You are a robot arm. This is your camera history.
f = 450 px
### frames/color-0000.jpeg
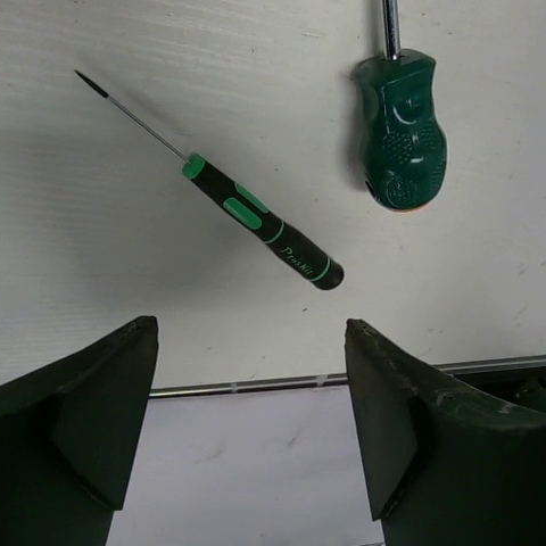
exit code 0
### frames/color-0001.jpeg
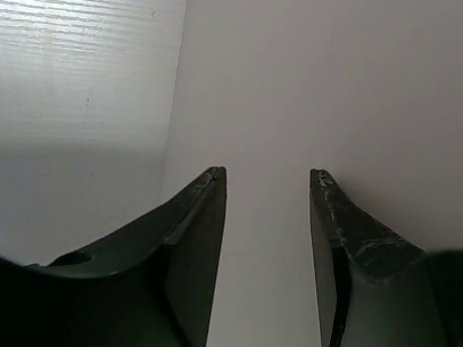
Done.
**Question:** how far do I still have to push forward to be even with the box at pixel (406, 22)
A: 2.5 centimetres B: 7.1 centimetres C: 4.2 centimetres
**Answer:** A

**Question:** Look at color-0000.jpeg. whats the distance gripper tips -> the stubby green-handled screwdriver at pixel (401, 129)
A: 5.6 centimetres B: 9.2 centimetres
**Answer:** B

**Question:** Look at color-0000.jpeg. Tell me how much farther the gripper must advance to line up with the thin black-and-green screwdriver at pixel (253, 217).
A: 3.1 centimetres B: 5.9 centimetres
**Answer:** B

